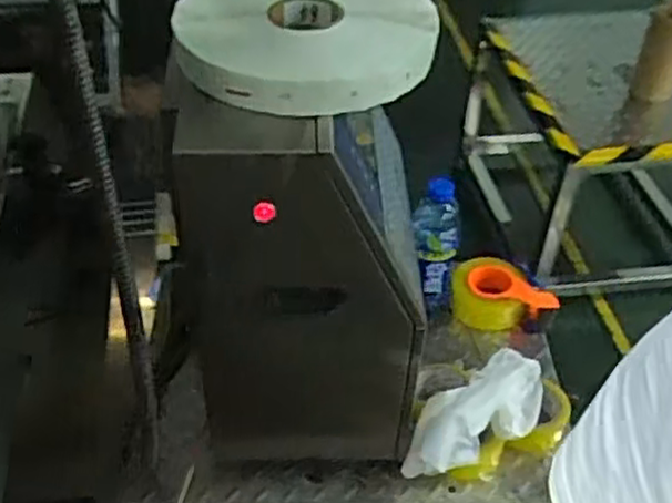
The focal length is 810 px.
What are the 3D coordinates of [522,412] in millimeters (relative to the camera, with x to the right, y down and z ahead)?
(256, 221, 1108)

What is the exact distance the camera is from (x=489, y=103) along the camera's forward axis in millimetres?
2338

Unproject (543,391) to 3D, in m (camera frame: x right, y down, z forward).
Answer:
(0.296, 0.200, 1.157)

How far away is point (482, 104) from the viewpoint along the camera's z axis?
230.5cm

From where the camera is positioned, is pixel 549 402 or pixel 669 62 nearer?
pixel 549 402

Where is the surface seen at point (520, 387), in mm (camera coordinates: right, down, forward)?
(253, 187, 1114)

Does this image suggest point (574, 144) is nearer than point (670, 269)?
Yes

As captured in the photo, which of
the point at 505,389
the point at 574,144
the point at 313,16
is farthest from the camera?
the point at 574,144

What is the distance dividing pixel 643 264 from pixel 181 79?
4.638ft

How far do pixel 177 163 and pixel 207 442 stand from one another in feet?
1.619

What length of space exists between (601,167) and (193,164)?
1.153 m

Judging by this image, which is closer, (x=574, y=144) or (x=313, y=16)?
(x=313, y=16)

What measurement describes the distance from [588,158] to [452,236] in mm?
578

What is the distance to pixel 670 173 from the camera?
5.659 feet

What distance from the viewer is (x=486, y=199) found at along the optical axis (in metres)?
2.319

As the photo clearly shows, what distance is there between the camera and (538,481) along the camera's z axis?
1.095m

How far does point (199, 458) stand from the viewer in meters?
1.090

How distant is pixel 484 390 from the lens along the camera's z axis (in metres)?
1.084

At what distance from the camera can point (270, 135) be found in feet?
2.619

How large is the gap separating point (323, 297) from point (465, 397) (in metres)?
0.274

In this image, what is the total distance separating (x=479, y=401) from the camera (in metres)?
1.066

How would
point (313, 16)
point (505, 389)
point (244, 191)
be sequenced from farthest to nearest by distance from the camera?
point (505, 389) → point (313, 16) → point (244, 191)

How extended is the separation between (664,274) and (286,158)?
143.7 centimetres
